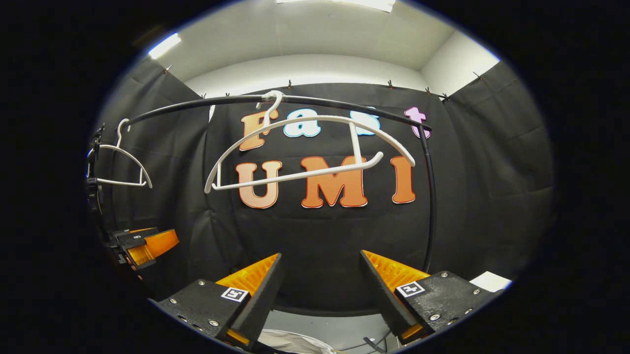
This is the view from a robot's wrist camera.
Guess how far point (x=301, y=77) is from the lens. Reply in plain English.
Answer:
The depth at point (x=301, y=77) is 114.4 cm.
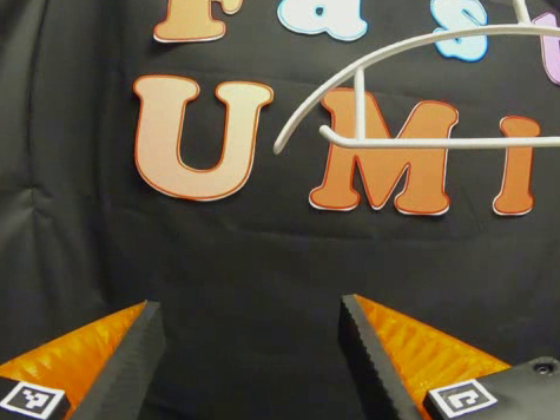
Guess how far point (x=278, y=260) is from the lens. Reply in plain English.
Answer:
The depth at point (x=278, y=260) is 92.5 cm.
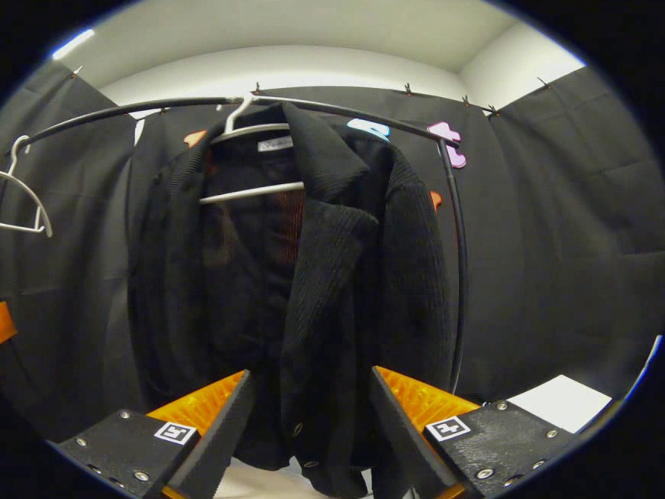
Guess how far point (x=487, y=231) is from the lens. Reply in plain English.
Answer:
The depth at point (x=487, y=231) is 93.9 cm.
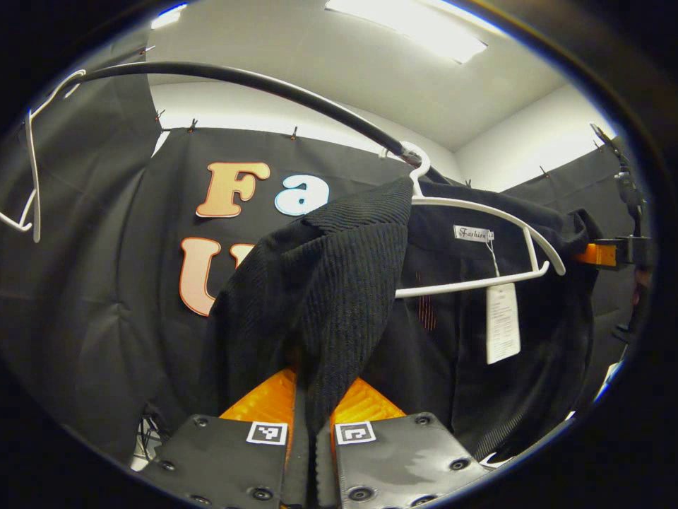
Guess how far the garment at (x=327, y=282) is from the lens. Reply in plain English.
Answer:
The depth at the garment at (x=327, y=282) is 11.2 cm.
